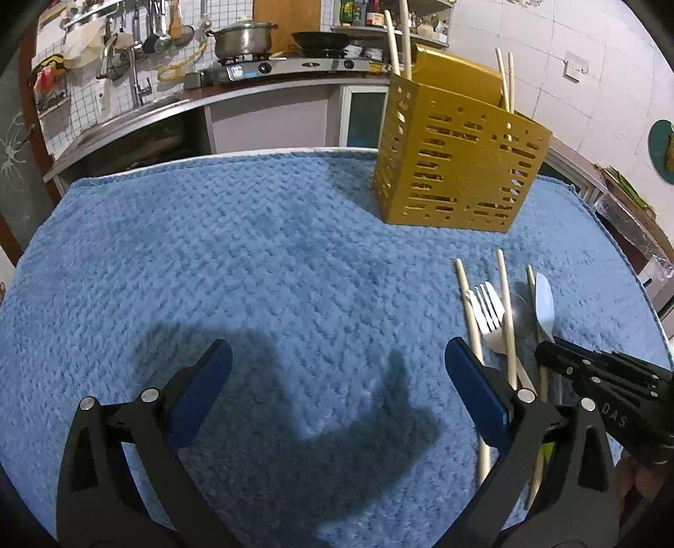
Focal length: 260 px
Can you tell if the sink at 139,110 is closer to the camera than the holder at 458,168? no
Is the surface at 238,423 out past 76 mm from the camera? yes
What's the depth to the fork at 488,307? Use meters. That's 0.174 m.
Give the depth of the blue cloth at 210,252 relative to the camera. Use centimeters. It's roughly 19.4 cm from the lens.
